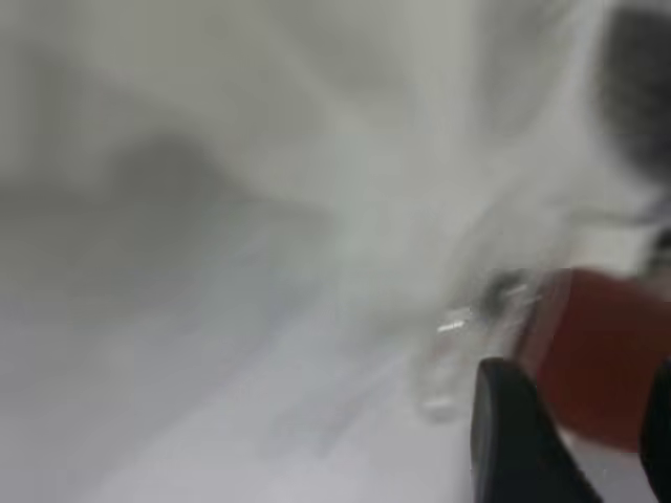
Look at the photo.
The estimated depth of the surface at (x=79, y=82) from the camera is 8.5 centimeters.
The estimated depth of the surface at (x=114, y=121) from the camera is 9.1 centimeters.
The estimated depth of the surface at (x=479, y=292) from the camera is 26.0 centimeters.
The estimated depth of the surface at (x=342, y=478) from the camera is 21.2 centimeters.
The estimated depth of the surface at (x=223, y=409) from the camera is 14.1 centimeters.
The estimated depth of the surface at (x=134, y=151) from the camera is 9.6 centimeters.
